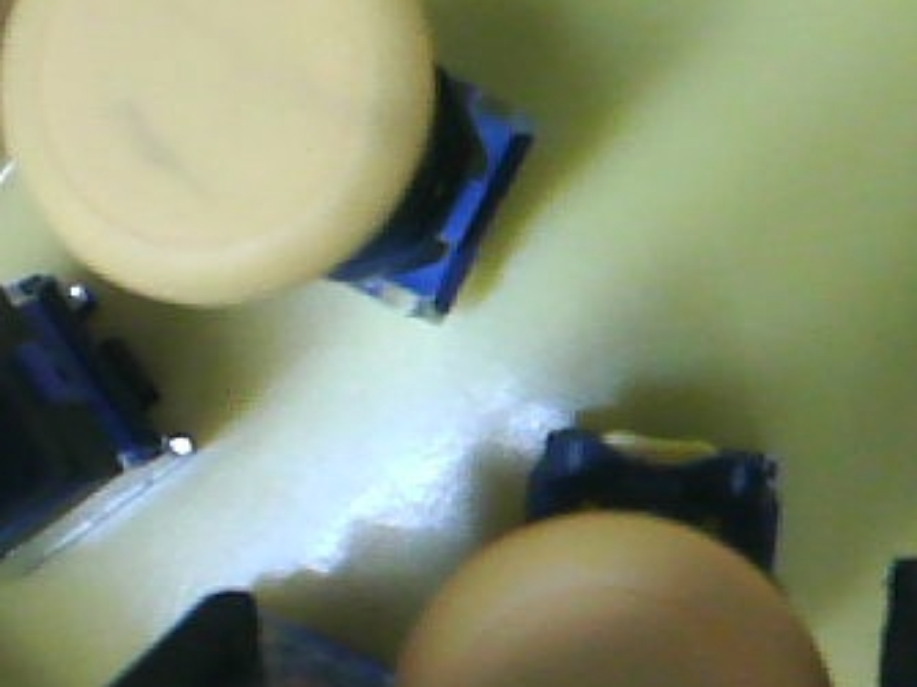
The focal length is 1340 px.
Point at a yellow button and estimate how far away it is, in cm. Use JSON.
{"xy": [220, 64], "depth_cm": 12.0}
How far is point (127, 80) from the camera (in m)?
0.121
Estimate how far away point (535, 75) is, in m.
0.191
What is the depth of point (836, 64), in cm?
18.7
